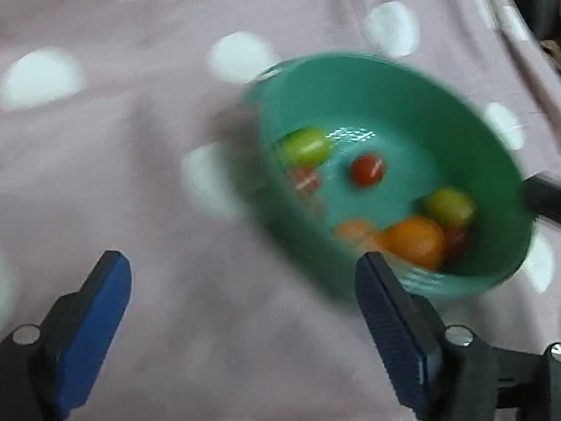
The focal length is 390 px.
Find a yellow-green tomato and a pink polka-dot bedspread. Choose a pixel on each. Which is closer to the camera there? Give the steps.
Yellow-green tomato: pixel (307, 146), depth ~ 28.6 cm
Pink polka-dot bedspread: pixel (6, 6), depth ~ 24.8 cm
Compare the depths: 24.8 < 28.6
Closer: pink polka-dot bedspread
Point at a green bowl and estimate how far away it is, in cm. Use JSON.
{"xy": [370, 103], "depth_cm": 32.1}
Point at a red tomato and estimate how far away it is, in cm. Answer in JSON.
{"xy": [367, 171], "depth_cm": 29.6}
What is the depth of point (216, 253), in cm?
21.8
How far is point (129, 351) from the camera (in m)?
0.188
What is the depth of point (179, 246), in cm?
22.7
